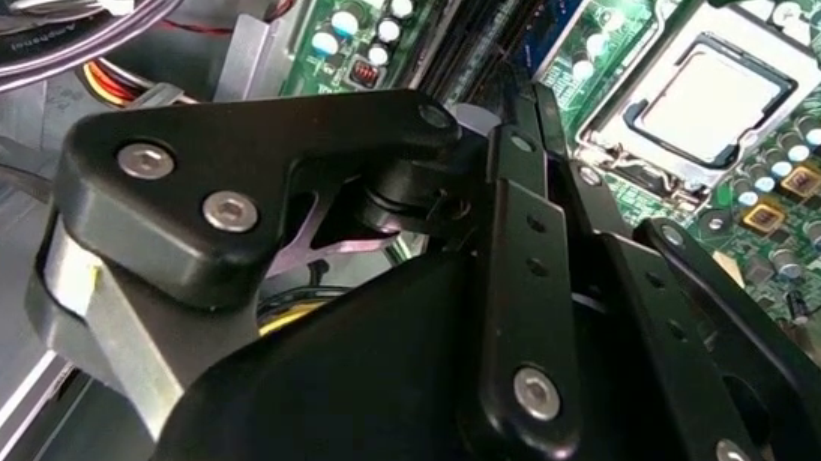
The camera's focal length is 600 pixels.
Grasp planning: width of the CPU socket?
=> 66 millimeters.
How far into the scene is the CPU socket, counting from the camera?
=> 175 millimeters.
